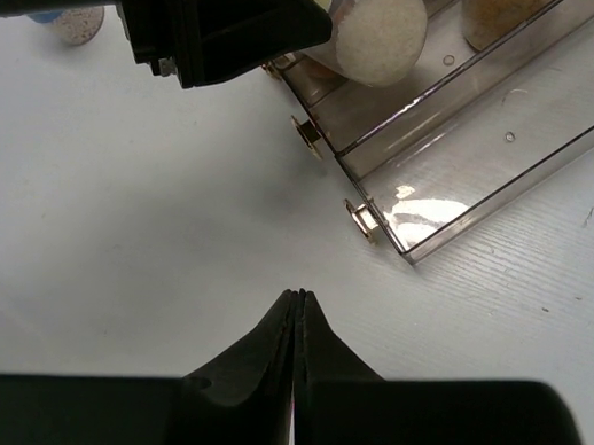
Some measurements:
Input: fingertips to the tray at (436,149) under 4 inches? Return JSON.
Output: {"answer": false}
